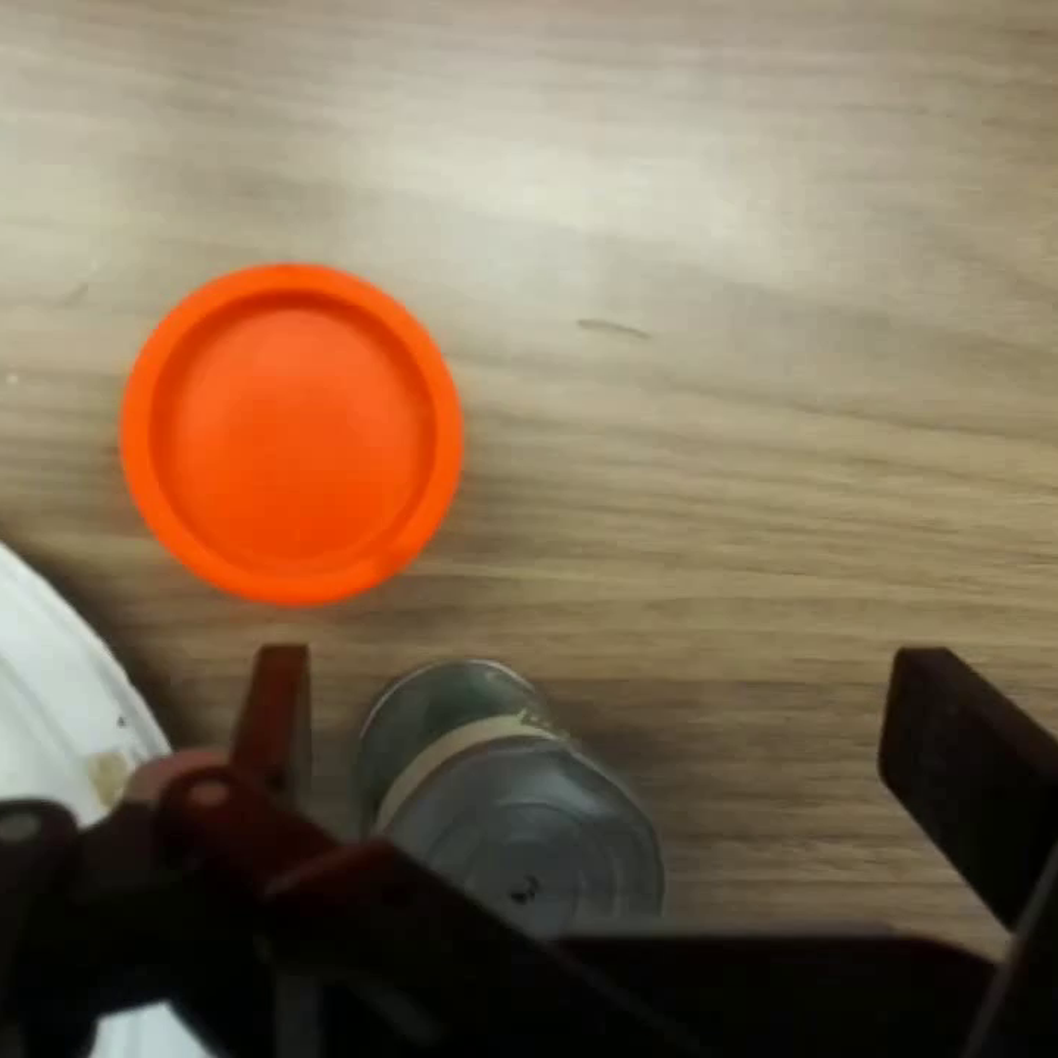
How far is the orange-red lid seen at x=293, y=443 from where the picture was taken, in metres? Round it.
0.16m.

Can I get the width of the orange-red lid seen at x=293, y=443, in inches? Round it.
2in.

